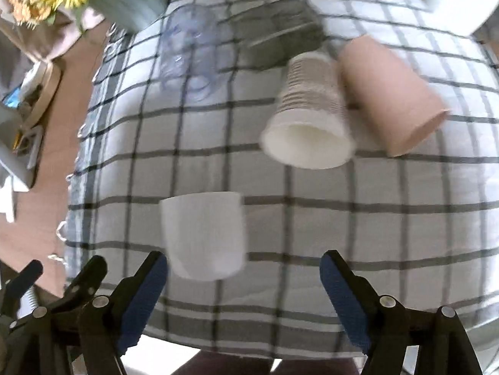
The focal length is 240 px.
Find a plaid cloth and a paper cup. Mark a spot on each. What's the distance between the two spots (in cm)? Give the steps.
Plaid cloth: at (440, 223), depth ~ 17.0 cm
Paper cup: at (204, 228), depth ~ 16.5 cm
Gap in the image plane ~ 22.2 cm
Depth gap = 17.0 - 16.5 = 0.5 cm
Distance = sqrt(gap in the image plane**2 + depth gap**2) = sqrt(22.2**2 + 0.5**2) = 22.2 cm
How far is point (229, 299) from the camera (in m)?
0.206
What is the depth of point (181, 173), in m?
0.241
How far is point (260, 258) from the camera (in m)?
0.207
